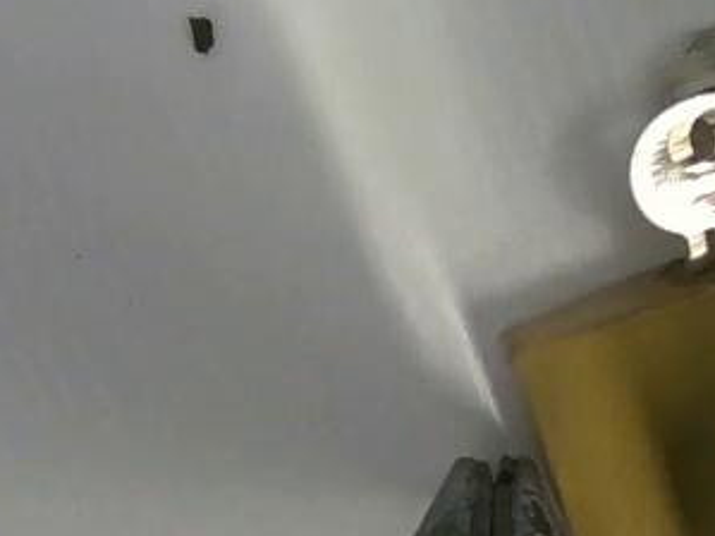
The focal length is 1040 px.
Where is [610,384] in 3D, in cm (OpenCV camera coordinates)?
(3.3, 1.5, 12.9)

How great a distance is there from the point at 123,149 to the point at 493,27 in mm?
50

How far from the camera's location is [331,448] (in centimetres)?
14.7

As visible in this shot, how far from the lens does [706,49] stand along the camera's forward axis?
13.6cm

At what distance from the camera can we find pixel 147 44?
5.42 inches

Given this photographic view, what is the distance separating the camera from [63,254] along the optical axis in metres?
0.143

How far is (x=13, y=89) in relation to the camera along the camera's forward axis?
0.456 ft

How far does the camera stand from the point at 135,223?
0.142 metres

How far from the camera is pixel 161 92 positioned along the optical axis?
0.139 metres

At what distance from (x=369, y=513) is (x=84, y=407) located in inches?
1.64

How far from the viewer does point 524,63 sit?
137 mm

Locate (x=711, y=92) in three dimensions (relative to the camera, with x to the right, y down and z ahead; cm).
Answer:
(4.7, -2.3, 13.3)

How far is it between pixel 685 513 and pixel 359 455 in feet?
0.151

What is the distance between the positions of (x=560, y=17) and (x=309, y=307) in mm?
51

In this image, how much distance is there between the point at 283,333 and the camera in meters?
0.144

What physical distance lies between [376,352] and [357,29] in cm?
4.3

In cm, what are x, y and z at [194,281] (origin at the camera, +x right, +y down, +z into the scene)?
(-2.1, 0.2, 14.3)
